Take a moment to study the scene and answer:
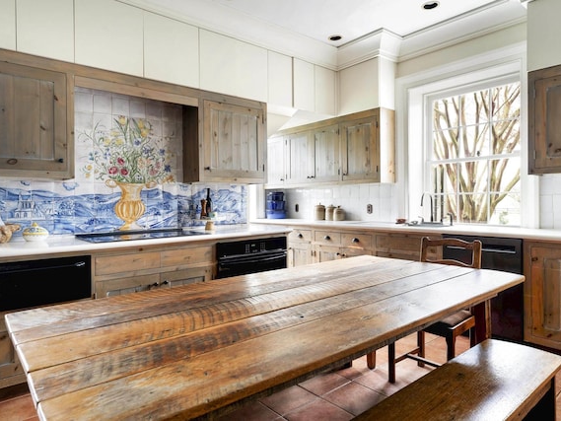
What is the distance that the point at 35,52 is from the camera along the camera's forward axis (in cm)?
259

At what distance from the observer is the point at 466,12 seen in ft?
11.3

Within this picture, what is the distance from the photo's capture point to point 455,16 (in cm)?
351

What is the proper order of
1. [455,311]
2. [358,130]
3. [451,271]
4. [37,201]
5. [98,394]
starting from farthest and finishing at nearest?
1. [358,130]
2. [37,201]
3. [451,271]
4. [455,311]
5. [98,394]

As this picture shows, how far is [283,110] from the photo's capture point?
4.20 metres

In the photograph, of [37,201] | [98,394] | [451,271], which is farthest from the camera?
[37,201]

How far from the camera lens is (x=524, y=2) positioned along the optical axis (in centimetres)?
305

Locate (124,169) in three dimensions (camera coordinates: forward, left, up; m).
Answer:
(3.33, 1.36, 0.36)

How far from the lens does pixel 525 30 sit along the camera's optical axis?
10.8ft

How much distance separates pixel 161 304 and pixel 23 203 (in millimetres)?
1993

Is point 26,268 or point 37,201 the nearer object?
point 26,268

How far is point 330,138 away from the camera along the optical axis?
4.57m

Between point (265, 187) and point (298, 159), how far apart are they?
896mm

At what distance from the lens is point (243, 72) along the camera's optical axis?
12.0ft

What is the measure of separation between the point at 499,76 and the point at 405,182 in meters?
1.34

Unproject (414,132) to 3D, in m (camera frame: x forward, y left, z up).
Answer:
(4.22, -1.49, 0.87)

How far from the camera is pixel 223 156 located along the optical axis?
3554 millimetres

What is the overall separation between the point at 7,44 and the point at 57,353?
2.40 m

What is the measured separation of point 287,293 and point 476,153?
3.11 metres

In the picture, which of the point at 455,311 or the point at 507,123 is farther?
the point at 507,123

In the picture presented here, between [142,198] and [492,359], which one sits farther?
[142,198]

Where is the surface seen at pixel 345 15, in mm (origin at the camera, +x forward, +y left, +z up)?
(3541, -606, 1817)

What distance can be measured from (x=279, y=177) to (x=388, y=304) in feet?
13.1
